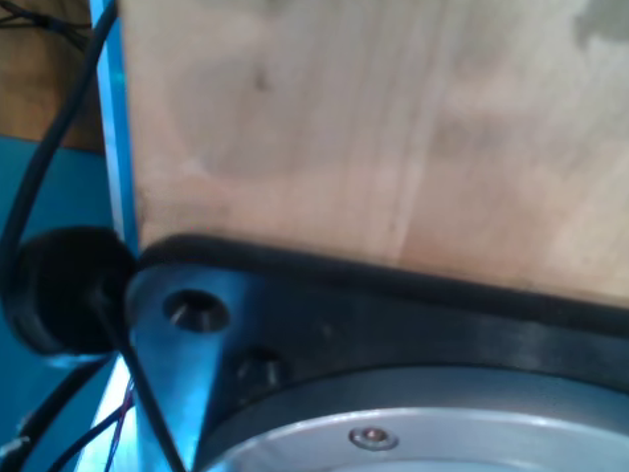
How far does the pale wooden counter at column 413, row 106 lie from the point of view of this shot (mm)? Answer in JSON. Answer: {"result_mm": 111}
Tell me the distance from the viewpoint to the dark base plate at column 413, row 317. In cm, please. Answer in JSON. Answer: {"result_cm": 13.3}
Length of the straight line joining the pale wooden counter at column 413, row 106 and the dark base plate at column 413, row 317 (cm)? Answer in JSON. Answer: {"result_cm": 3.8}
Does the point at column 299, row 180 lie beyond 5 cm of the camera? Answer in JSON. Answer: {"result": true}
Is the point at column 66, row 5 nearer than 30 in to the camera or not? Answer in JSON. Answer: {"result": false}
